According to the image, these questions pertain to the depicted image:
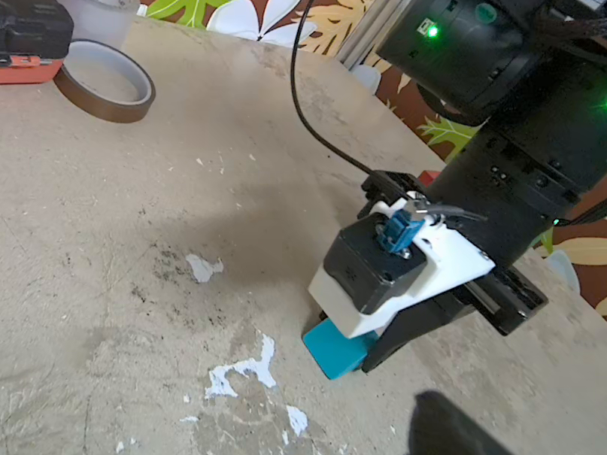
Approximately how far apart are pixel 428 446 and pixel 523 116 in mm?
232

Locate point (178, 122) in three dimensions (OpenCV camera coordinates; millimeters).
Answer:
(-111, -88, 440)

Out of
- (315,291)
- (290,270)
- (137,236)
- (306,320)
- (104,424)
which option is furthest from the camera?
(290,270)

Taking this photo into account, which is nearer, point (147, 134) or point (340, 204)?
point (147, 134)

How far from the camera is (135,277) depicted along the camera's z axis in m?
0.30

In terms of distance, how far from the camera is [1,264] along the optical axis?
24.2cm

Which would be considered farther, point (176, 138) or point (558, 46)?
point (176, 138)

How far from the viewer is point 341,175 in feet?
1.88

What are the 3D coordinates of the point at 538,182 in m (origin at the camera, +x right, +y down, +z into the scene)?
(0.114, -0.025, 0.302)

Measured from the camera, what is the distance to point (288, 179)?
1.630 ft

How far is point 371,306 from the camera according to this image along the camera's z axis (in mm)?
252

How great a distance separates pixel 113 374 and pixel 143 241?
9.2 centimetres

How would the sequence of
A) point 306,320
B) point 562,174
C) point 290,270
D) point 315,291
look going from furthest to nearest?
point 290,270
point 306,320
point 562,174
point 315,291

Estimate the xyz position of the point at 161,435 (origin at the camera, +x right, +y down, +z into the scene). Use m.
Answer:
(-0.069, 0.092, 0.250)

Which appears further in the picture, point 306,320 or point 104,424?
point 306,320

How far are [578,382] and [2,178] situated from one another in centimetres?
53.2

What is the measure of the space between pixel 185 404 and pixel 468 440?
202 millimetres

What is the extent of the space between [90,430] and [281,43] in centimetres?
70.3

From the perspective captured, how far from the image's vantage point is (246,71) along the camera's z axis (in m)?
0.62

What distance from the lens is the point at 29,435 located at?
0.679ft

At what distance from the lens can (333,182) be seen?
21.60 inches

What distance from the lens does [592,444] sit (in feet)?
1.68

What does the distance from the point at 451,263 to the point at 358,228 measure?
0.158 feet
